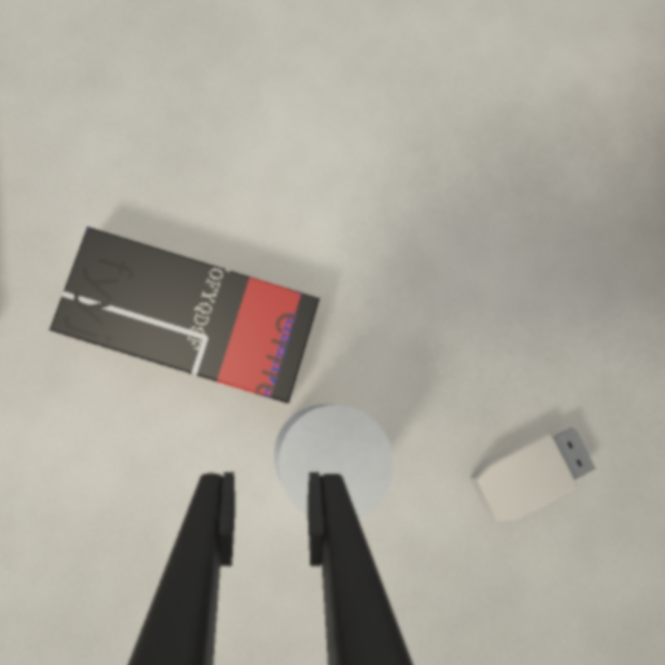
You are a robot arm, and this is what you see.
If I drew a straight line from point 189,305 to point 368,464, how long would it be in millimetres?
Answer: 71
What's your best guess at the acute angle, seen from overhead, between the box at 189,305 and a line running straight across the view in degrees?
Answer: 16
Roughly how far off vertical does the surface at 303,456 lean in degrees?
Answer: 90
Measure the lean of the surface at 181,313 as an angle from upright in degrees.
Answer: 90
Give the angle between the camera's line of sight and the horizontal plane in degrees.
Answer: 79
